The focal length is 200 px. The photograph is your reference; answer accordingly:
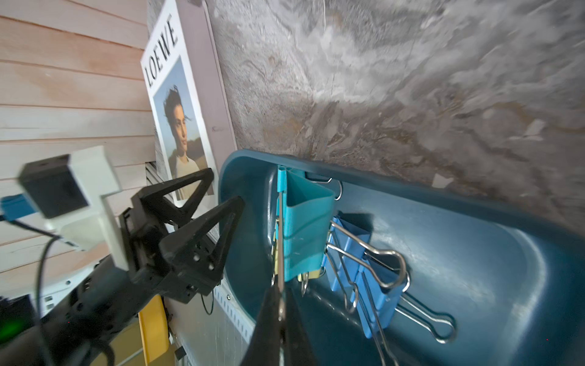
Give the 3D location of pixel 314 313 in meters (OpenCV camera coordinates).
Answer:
(0.012, 0.045, 0.075)

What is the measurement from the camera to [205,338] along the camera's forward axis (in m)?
0.51

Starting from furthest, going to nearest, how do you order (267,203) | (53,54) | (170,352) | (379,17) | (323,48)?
(170,352), (53,54), (267,203), (323,48), (379,17)

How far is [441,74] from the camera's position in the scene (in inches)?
4.98

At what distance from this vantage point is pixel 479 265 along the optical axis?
5.03 inches

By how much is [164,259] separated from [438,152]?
220mm

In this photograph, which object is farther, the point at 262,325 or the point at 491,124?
the point at 491,124

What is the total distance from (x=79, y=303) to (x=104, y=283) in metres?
0.02

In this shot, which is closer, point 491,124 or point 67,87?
point 491,124

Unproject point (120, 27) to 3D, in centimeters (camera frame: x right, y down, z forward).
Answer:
(-33.9, -30.2, 43.1)

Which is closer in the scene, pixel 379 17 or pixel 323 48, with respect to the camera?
pixel 379 17

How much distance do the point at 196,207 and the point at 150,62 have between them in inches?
9.37

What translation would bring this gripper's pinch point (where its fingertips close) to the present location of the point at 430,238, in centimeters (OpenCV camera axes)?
(10.4, -1.3, 4.9)

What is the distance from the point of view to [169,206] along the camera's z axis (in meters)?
0.23

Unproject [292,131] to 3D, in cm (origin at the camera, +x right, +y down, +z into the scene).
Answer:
(1.1, -4.7, 21.2)

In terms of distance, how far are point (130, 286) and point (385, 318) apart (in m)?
0.21

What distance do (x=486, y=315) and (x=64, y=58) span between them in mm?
681

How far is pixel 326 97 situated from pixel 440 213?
0.12 meters

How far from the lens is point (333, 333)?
7.51 inches

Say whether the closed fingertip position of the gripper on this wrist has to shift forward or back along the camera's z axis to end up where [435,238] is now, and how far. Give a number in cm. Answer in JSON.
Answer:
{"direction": "forward", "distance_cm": 4.6}

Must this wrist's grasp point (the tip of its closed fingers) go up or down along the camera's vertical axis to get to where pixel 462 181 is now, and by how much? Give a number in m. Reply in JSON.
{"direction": "up", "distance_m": 0.050}

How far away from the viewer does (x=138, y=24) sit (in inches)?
17.67

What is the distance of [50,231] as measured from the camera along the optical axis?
14.7 cm

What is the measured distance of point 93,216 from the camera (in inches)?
5.89

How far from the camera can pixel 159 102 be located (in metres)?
0.33

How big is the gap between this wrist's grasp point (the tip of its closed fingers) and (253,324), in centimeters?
29.5

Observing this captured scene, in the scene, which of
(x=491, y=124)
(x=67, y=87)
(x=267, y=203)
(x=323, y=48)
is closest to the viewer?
(x=491, y=124)
